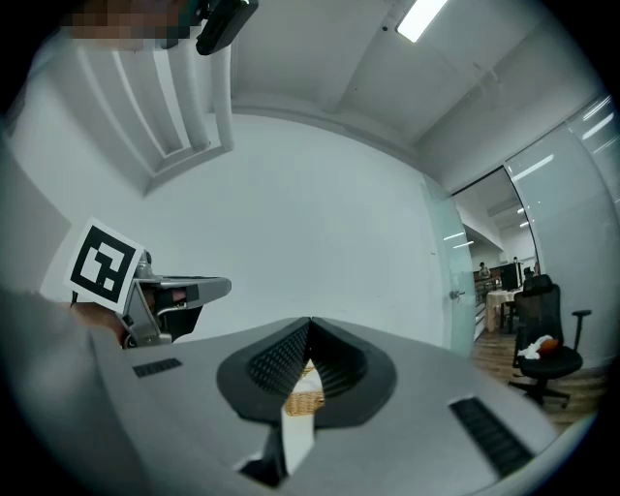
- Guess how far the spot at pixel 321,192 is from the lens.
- 90 centimeters.
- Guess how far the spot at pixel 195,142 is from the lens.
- 69 centimeters.
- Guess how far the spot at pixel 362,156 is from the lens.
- 113 centimeters.
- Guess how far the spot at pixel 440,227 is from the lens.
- 117 centimeters.
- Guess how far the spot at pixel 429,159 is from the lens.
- 161 centimeters.
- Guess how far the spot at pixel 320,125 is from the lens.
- 132 centimeters.
